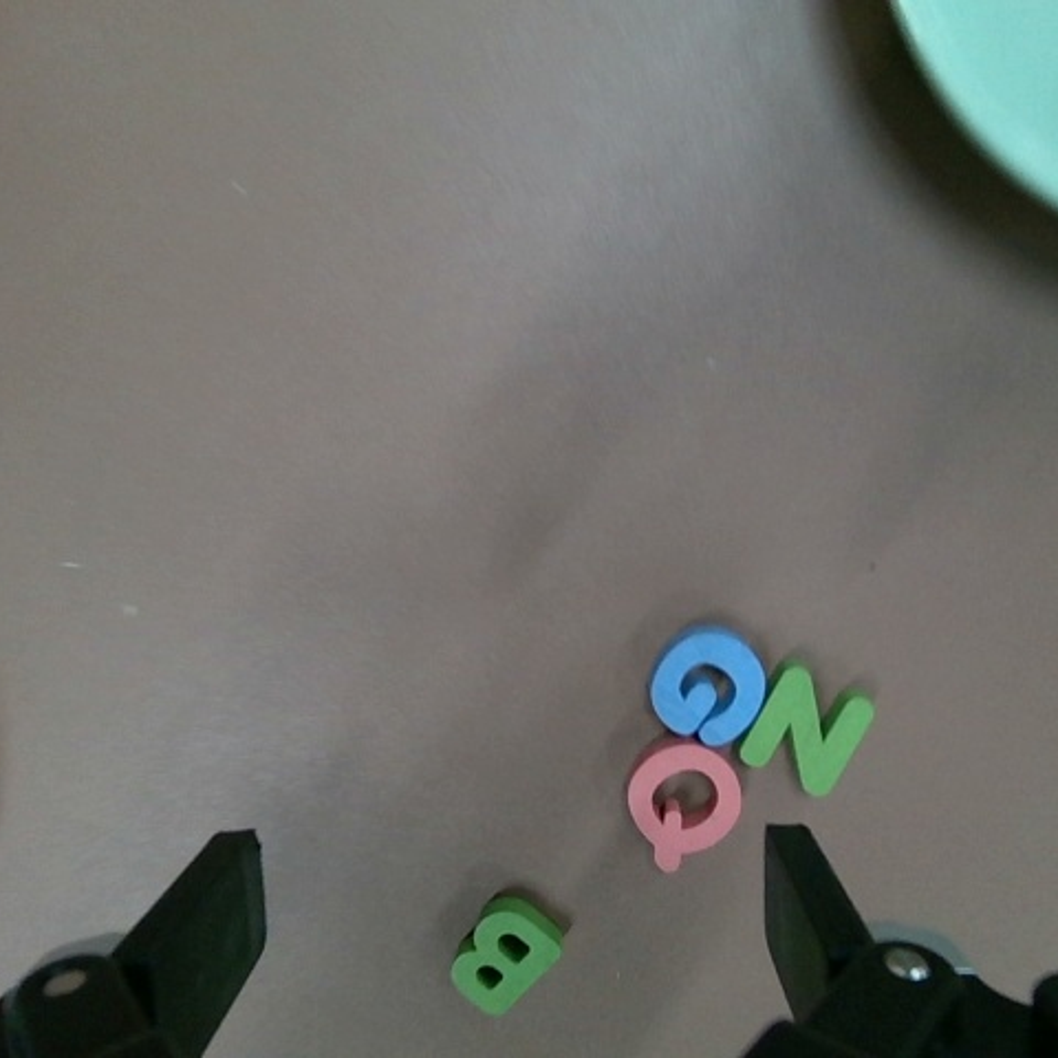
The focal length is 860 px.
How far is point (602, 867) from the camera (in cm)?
25.4
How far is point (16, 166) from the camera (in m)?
0.222
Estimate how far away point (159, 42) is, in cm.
21.8
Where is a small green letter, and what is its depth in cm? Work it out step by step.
Pixel: (512, 946)
Endpoints: (464, 995), (540, 912)
Size in pixels = sqrt((540 - 464)**2 + (995 - 912)**2) = 113 px
Actual size ~ 3.4 cm
Distance from the camera = focal length * actual size / size in pixels = 860 * 3.4 / 113 = 25.9 cm
